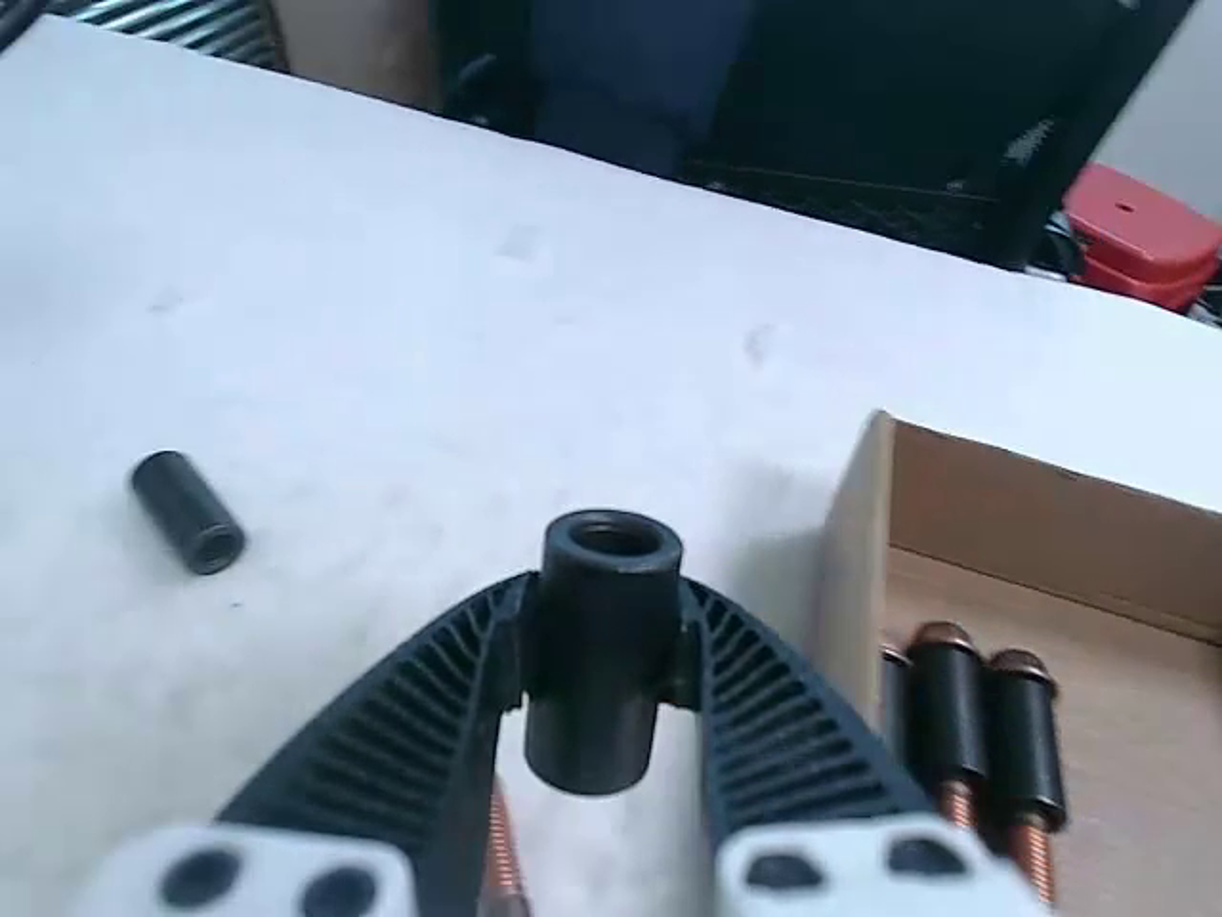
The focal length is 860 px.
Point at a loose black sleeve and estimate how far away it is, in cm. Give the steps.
Pixel: (188, 512)
Opposite edges: (145, 457), (226, 566)
Span in pixels = sqrt((226 - 145)^2 + (566 - 457)^2) = 136 px
Actual span: about 4.1 cm
Depth = focal length * actual span / span in pixels = 860 * 4.1 / 136 = 25.9 cm
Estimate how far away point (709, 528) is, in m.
0.29
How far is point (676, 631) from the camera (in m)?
0.13
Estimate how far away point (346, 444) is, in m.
0.28
